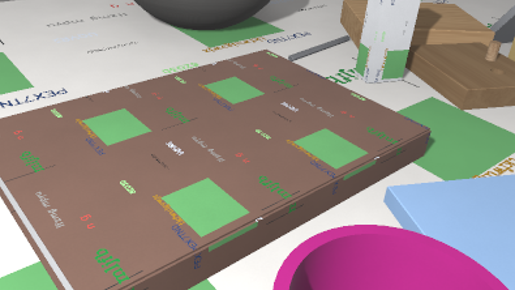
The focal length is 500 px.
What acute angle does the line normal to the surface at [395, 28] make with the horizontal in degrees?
0
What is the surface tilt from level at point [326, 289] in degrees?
84
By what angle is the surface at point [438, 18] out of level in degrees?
0
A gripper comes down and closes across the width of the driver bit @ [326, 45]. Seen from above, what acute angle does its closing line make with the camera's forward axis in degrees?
46
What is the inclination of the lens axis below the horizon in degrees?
32
